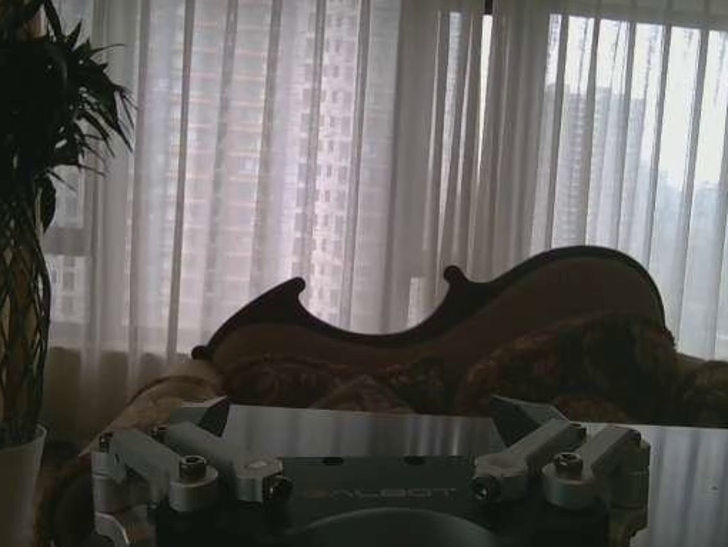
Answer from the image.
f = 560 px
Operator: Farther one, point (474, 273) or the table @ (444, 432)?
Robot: point (474, 273)
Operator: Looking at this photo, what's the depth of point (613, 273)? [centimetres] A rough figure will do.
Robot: 202 centimetres
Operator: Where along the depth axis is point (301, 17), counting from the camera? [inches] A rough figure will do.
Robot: 97 inches
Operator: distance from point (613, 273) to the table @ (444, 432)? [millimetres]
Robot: 1570 millimetres
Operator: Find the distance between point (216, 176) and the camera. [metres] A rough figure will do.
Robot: 2.45 metres
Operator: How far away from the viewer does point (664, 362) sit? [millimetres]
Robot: 1793 millimetres
